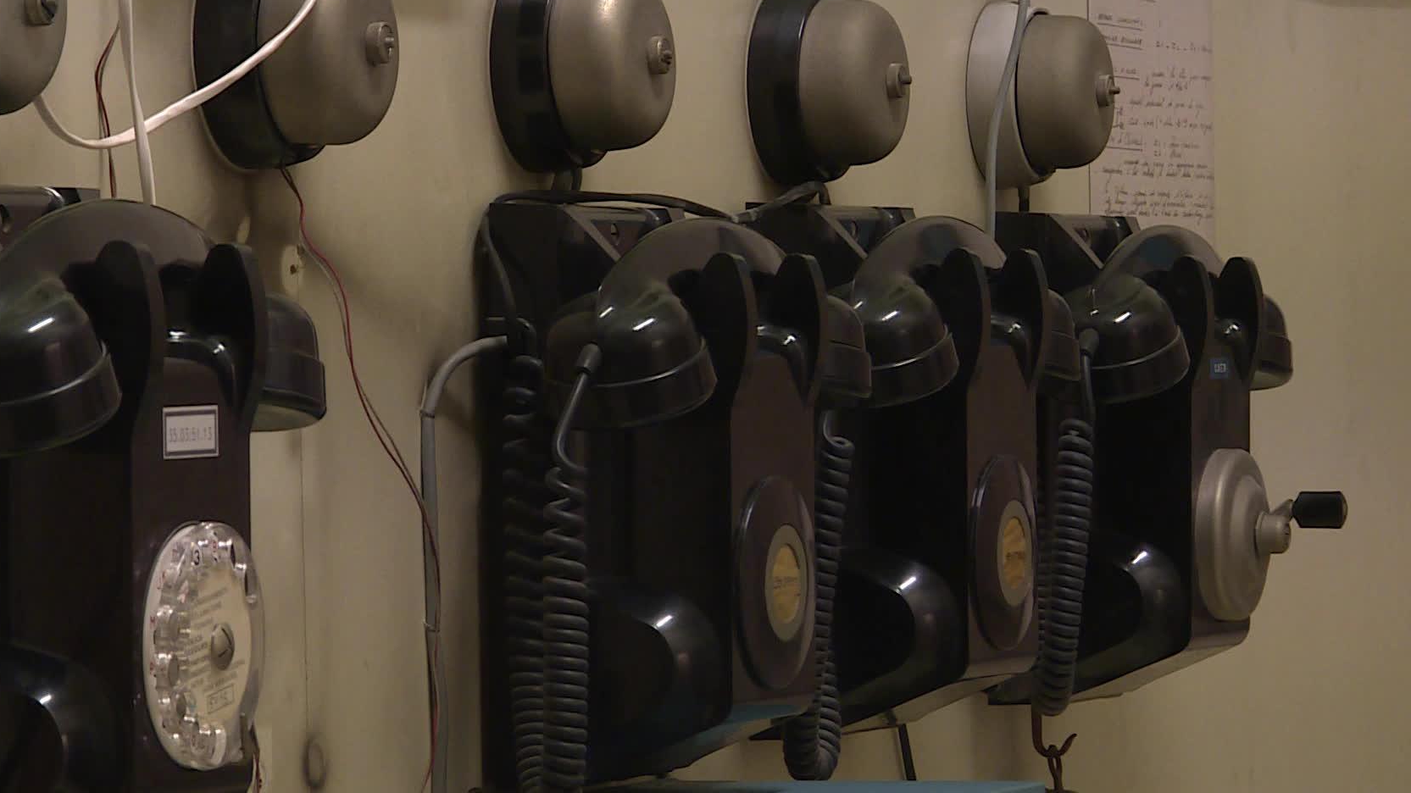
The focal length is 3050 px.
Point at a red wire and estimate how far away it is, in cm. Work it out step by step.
Pixel: (383, 445)
Endpoints: (291, 171), (432, 777)
Size in pixels = √((432 - 291)² + (777 - 171)²) = 622 px
Real size ≈ 24.5 cm
Distance = focal length × real size / size in pixels = 3050 × 24.5 / 622 = 120.1 cm
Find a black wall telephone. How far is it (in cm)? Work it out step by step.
Pixel: (52, 489)
Endpoints: (43, 191), (58, 787)
Size in pixels = √((58 - 43)² + (787 - 191)²) = 596 px
Real size ≈ 19.2 cm
Distance = focal length × real size / size in pixels = 3050 × 19.2 / 596 = 98.3 cm
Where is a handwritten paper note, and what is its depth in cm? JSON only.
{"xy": [1154, 67], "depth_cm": 163.9}
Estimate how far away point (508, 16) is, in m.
1.254
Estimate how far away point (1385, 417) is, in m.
1.779
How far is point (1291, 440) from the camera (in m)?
1.709
